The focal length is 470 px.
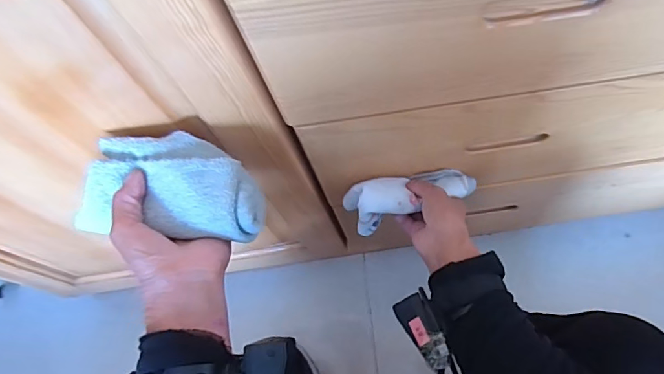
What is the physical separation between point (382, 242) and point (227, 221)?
0.45 metres

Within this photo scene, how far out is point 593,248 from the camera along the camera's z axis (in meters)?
0.81

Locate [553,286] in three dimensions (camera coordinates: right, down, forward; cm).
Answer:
(40.2, 18.1, 80.4)

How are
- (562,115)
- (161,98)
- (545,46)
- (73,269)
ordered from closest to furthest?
(545,46)
(161,98)
(562,115)
(73,269)

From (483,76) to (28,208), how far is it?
512 millimetres

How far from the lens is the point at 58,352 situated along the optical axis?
0.94 metres

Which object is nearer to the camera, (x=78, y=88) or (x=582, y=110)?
(x=78, y=88)

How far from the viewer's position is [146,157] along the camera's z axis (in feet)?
1.38

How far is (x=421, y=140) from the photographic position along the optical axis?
49.5cm

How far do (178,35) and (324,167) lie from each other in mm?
228

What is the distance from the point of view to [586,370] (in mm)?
329

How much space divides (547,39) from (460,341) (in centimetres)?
25.9

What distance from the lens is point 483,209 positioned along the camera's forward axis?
0.65 meters

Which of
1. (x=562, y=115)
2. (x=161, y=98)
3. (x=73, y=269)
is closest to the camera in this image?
(x=161, y=98)

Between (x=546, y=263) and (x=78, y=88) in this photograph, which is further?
(x=546, y=263)

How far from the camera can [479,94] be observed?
1.368ft

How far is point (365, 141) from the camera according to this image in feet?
1.60

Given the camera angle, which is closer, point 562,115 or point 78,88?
point 78,88

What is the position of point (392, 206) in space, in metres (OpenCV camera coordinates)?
(0.067, 0.021, 0.504)

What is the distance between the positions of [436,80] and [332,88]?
3.54 inches

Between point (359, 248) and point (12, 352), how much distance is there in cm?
63.4

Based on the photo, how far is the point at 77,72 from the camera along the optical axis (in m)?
0.38

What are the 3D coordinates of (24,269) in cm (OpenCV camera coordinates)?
(-41.7, 11.5, 73.3)
